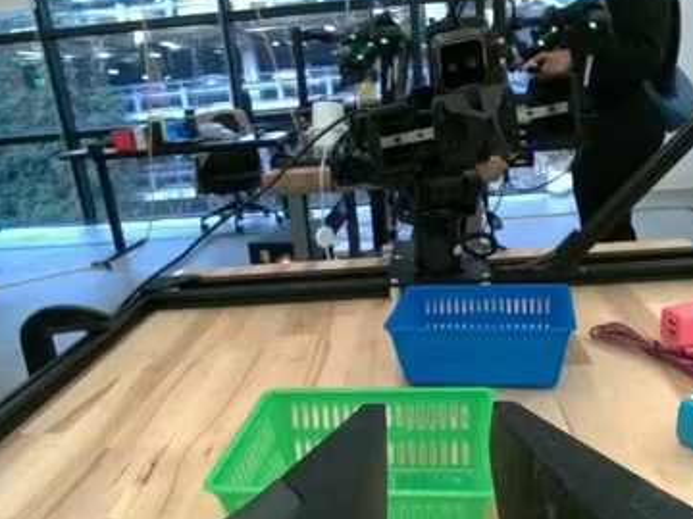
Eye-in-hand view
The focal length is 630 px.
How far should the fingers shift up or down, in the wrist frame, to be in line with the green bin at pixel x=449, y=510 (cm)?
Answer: down: 13.6
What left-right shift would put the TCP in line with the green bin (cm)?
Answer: right: 2.0
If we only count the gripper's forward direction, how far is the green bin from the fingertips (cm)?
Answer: 16.0
